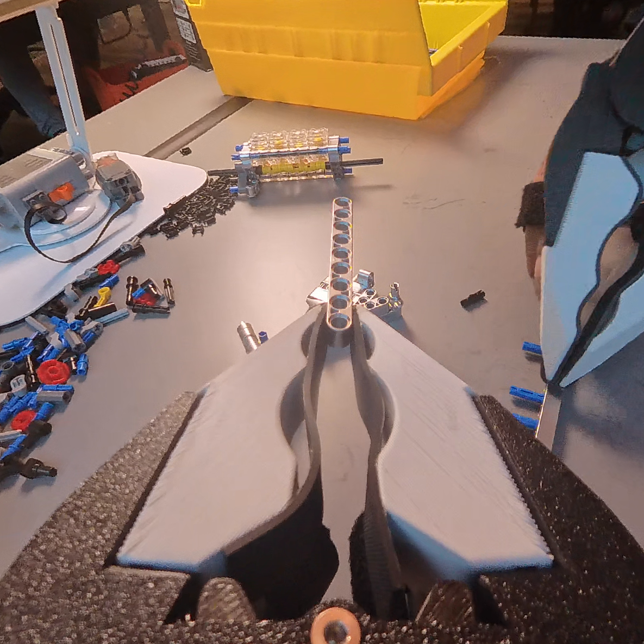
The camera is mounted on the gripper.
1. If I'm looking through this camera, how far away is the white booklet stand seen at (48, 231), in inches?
Estimated at 14.7 in.
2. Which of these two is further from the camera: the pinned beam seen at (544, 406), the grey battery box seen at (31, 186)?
The grey battery box, by depth.
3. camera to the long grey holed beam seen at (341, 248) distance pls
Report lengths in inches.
About 5.8 in from the camera.
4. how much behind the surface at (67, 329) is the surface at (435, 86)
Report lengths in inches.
The surface at (435, 86) sits 5.6 in further back.
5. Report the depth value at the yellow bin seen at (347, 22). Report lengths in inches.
Its depth is about 16.6 in.
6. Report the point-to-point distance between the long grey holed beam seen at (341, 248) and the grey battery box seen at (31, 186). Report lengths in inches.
I get 12.9 in.
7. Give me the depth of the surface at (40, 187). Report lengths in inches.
14.6 in or so.
